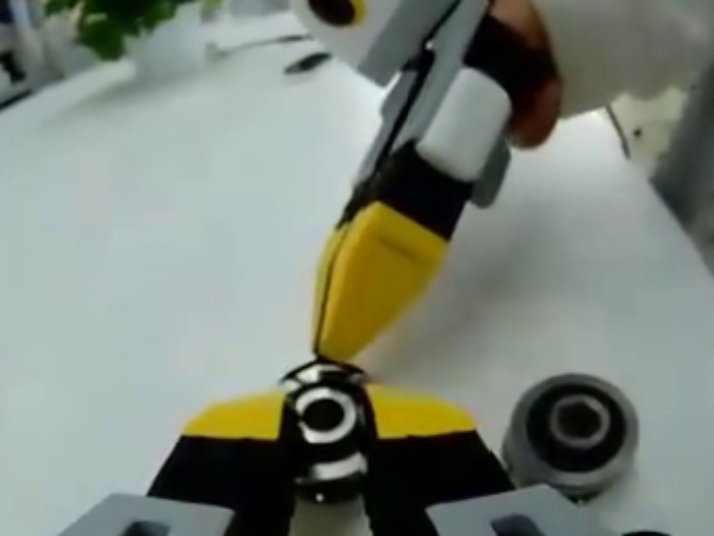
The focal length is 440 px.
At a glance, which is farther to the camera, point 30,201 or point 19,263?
point 30,201

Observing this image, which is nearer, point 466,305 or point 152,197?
point 466,305

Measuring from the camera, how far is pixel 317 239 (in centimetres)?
23.8

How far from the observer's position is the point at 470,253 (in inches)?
8.47

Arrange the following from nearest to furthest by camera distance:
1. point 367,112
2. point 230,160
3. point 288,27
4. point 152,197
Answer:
1. point 152,197
2. point 230,160
3. point 367,112
4. point 288,27

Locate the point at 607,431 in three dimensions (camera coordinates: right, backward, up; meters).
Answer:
(0.074, -0.110, -0.052)

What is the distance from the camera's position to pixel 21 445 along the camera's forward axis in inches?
5.17

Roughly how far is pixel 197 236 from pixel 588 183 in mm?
249

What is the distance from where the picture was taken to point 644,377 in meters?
0.141

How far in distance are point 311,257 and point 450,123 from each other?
121mm

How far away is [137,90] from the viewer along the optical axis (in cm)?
64.0

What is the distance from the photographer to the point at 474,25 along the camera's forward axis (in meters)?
0.129

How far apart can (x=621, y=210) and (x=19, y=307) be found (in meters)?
0.358

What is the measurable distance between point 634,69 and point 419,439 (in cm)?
18.4

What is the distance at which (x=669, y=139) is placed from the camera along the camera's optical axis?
0.783ft

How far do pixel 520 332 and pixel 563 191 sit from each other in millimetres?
125

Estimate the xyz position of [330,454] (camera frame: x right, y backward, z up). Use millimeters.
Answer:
(-7, -119, -54)

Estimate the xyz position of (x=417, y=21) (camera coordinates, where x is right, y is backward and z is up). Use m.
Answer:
(0.026, -0.154, 0.096)

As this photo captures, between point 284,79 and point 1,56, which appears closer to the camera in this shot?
point 284,79

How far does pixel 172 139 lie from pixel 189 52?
14.37 inches

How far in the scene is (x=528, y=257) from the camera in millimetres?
207

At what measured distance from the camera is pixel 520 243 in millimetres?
217

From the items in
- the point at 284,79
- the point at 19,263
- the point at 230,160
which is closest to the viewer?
the point at 19,263
